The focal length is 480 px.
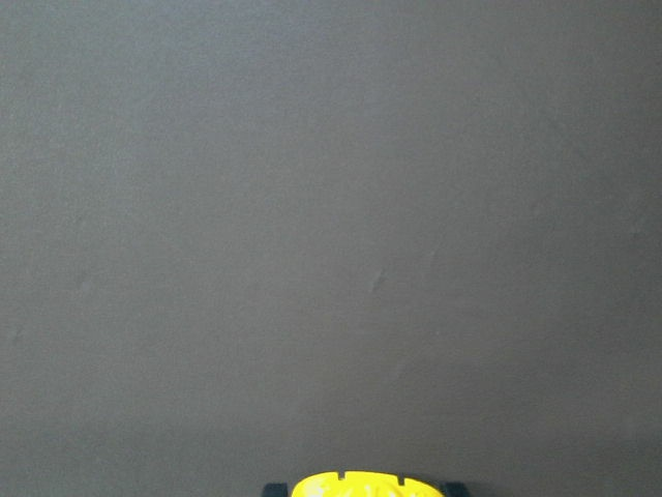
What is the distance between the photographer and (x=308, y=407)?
0.536 feet

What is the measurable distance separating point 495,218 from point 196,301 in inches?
4.26

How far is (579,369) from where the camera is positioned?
6.48 inches

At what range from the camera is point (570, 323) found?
0.166 meters

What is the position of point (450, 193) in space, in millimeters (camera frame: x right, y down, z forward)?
(42, -20, 169)

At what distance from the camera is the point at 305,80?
0.172 meters

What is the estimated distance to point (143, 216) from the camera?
0.168 metres

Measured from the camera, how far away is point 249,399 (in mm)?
164

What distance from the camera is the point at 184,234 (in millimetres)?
168

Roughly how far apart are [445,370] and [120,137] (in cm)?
14.0

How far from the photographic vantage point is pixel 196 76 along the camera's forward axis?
0.172 metres

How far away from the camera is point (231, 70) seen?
0.566 feet

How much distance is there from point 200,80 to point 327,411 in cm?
12.5

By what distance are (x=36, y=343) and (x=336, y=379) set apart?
10.4 centimetres

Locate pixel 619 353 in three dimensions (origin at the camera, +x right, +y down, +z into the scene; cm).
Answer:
(9.9, 3.5, 16.5)

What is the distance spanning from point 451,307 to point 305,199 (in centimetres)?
6.3

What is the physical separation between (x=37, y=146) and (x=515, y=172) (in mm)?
169

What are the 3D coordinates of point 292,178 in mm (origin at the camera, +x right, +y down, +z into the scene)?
(-14, -26, 170)
